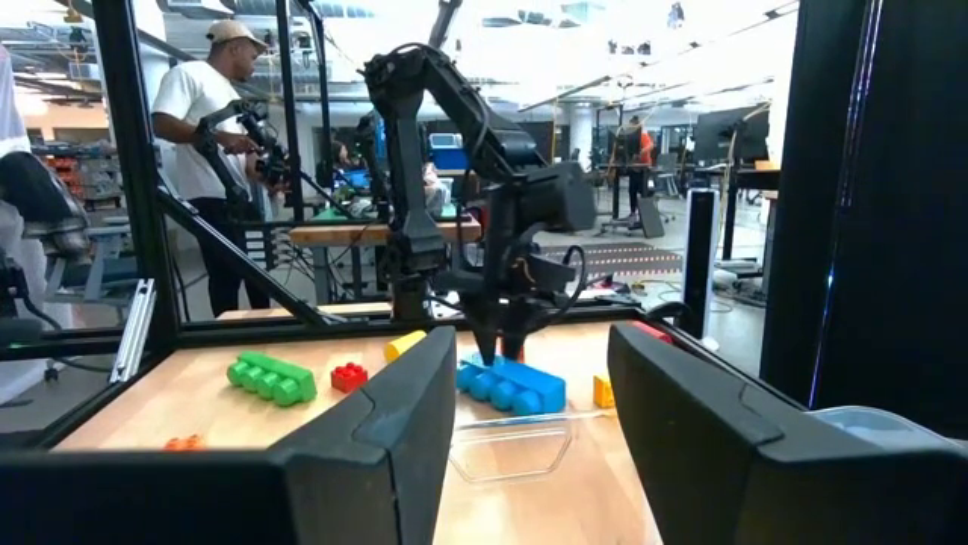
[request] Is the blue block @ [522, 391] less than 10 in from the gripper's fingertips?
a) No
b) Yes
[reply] a
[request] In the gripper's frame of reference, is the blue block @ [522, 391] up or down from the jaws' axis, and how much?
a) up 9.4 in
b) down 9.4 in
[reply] b
